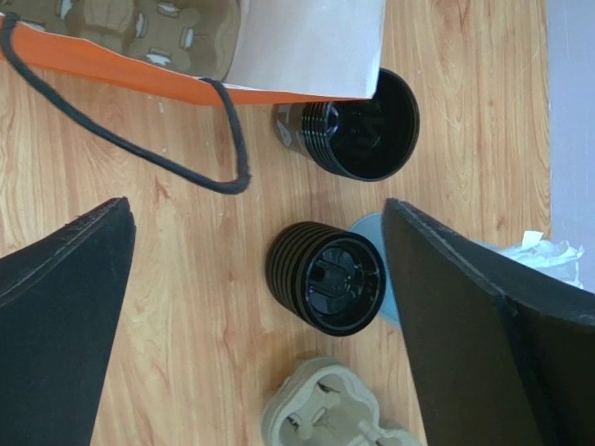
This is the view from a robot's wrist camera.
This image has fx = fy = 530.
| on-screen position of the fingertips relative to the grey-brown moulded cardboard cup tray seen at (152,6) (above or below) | Below. |
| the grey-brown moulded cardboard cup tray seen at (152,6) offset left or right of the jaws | 95 millimeters to the left. |
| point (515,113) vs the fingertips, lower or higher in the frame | Higher. |
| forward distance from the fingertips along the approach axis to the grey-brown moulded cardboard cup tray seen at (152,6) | 309 millimeters. |
